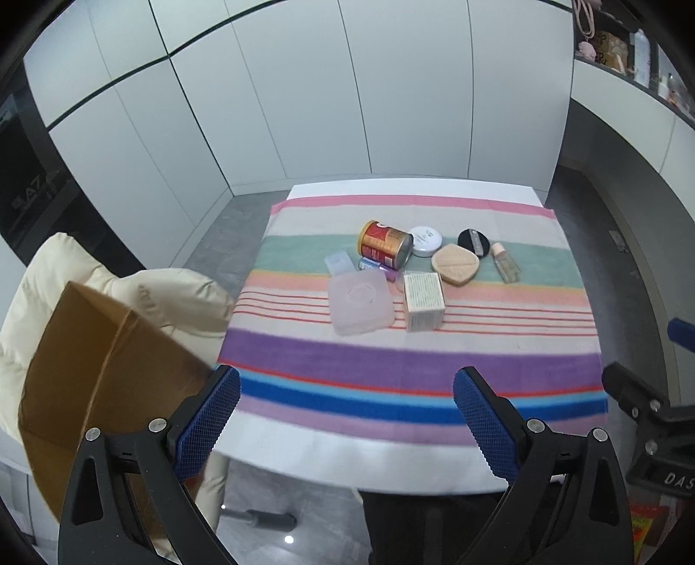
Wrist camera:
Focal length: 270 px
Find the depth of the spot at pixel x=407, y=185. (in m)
0.499 m
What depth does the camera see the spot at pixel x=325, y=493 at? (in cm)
57.2 cm
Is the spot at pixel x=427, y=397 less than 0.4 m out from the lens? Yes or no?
yes
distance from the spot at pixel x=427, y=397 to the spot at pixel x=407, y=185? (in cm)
40.4 cm
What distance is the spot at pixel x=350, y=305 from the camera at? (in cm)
33.2 cm
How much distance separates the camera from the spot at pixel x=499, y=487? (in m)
0.194 m
